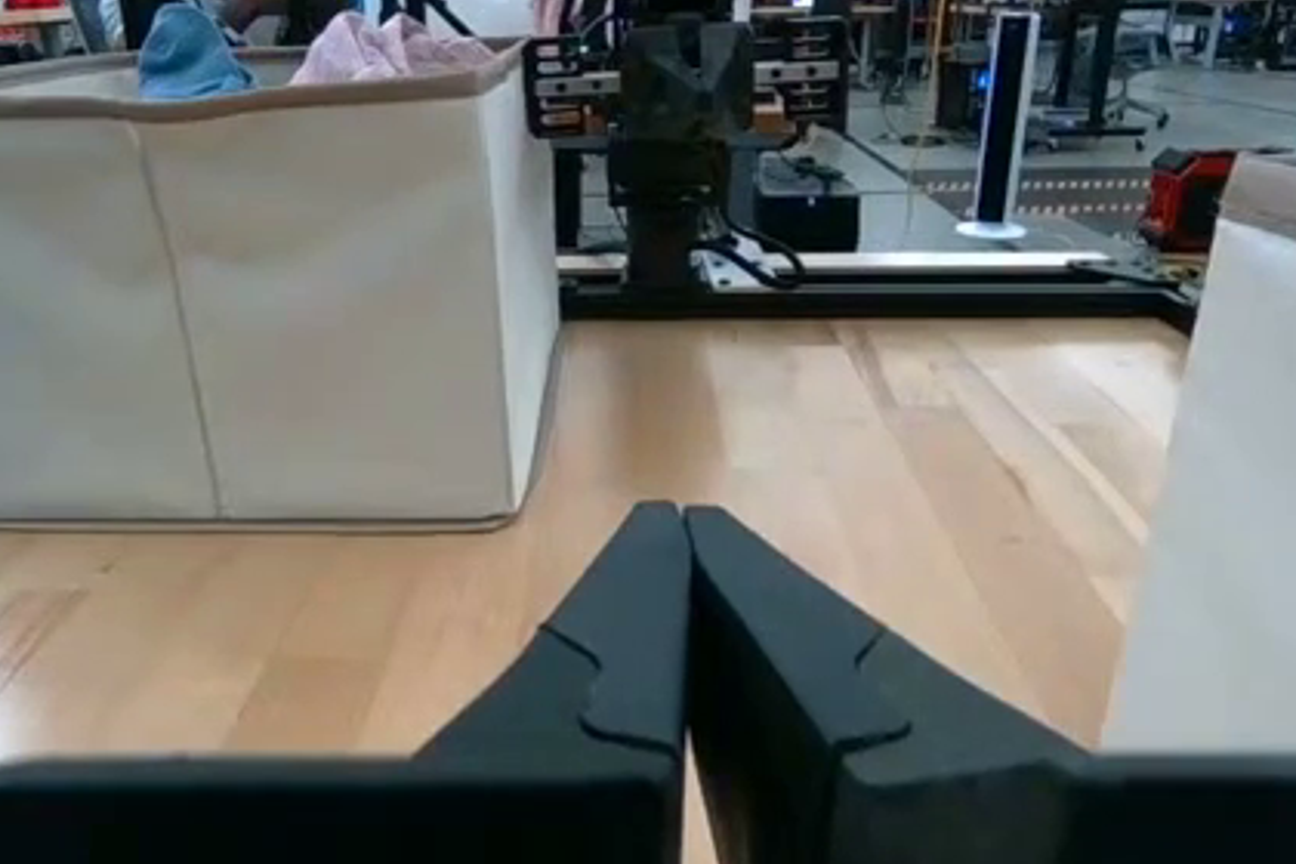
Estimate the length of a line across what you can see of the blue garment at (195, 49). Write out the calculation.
Physical size ≈ 4.9 cm
Endpoints: (141, 54), (230, 47)
Size in pixels = sqrt((230 - 141)^2 + (54 - 47)^2) = 89 px
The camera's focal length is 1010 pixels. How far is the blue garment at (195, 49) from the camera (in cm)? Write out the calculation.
Depth = focal length * physical size / size in pixels = 1010 * 4.9 / 89 = 55.6 cm
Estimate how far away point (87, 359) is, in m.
0.481
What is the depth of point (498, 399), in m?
0.477
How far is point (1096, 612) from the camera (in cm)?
40.6
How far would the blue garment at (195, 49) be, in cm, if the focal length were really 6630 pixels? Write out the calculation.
Depth = focal length * physical size / size in pixels = 6630 * 4.9 / 89 = 365.0 cm
